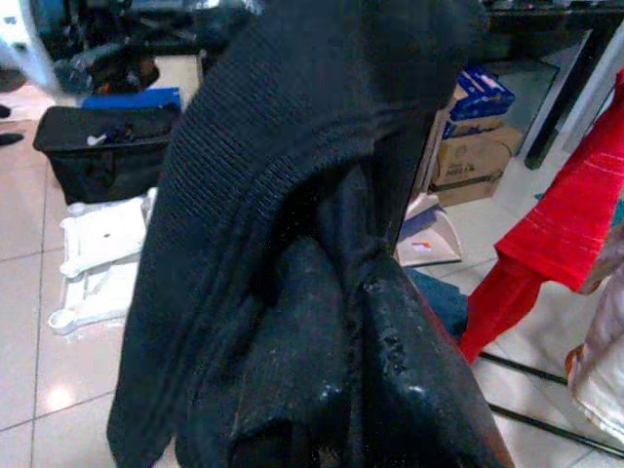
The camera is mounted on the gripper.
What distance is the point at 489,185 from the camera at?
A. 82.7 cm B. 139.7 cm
B

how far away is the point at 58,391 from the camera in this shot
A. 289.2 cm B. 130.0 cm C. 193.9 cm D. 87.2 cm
D

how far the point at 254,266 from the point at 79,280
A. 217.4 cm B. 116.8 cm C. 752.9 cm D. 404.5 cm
B

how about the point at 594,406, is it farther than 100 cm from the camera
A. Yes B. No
B

